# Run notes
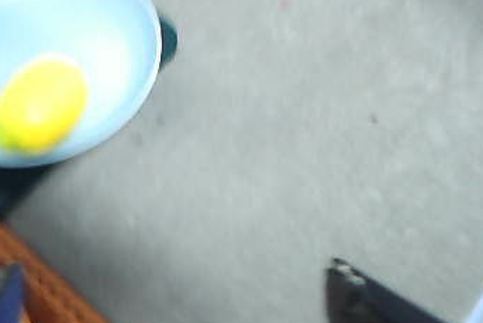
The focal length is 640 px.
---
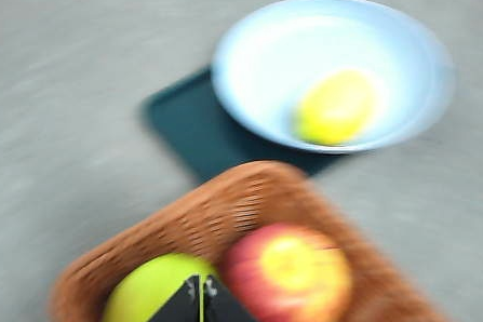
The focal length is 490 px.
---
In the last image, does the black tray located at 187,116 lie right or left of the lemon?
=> Left.
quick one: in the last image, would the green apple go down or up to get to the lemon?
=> Up.
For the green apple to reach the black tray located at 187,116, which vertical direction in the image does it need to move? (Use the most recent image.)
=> Up.
